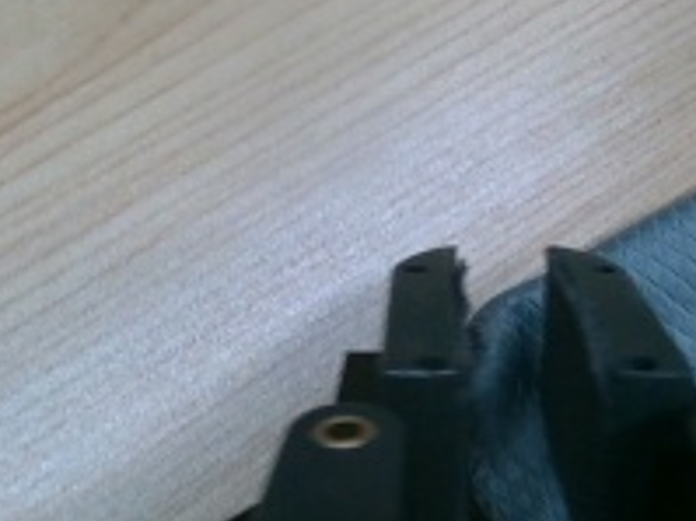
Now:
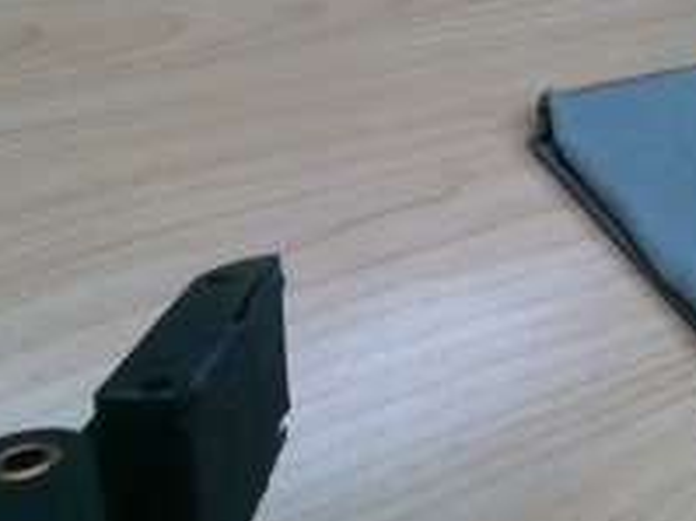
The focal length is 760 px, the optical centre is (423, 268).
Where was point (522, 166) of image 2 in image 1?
hidden
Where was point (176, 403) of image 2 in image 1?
on the gripper
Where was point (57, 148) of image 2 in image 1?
out of view
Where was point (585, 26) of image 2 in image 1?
out of view
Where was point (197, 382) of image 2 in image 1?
on the gripper
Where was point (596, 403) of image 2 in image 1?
out of view
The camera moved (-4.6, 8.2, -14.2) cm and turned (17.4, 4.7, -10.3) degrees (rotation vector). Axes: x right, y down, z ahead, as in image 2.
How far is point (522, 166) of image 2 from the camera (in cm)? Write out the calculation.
In image 1: hidden, so can't triangulate
Depth by eye ≈ 24.0 cm
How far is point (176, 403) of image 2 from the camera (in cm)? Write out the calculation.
In image 1: it moves with the camera, so can't triangulate
Depth by eye ≈ 6.7 cm
